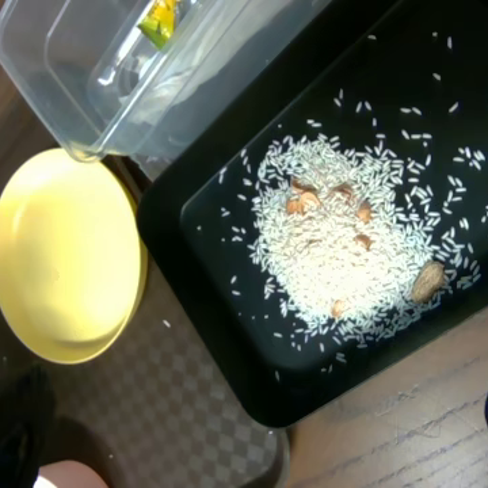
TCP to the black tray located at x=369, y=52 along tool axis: 23.8 cm
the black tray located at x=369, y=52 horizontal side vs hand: Right
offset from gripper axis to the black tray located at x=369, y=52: Right: 6.6 cm; up: 6.5 cm
